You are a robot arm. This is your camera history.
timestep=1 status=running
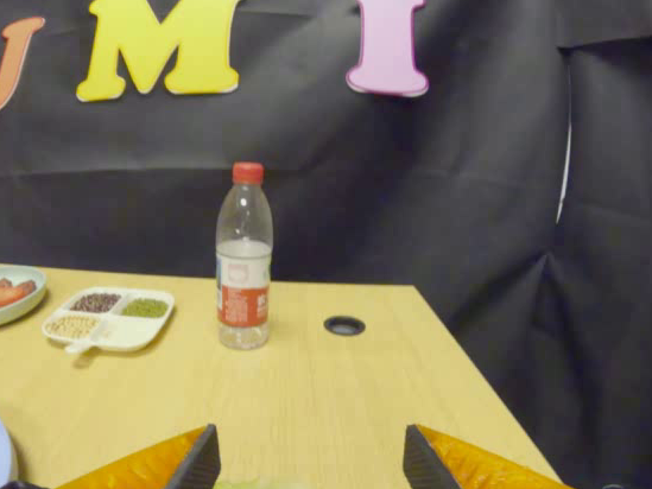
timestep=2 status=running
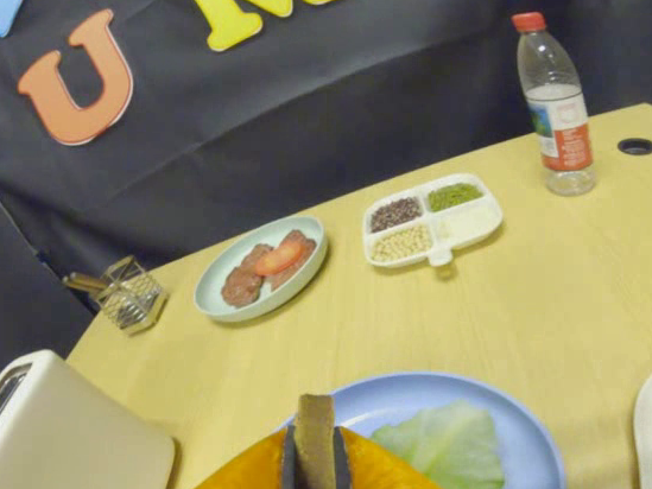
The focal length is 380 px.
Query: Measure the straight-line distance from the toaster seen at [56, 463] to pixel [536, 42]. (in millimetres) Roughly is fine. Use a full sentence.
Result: The toaster seen at [56, 463] and pixel [536, 42] are 575 millimeters apart.
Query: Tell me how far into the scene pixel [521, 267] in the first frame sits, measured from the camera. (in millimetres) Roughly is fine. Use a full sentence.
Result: From where the picture was taken, pixel [521, 267] in the first frame is about 799 millimeters away.
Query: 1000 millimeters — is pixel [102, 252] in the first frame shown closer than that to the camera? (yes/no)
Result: yes
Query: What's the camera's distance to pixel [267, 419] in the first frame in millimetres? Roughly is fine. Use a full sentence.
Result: Along the camera's viewing axis, pixel [267, 419] in the first frame is 309 millimeters out.
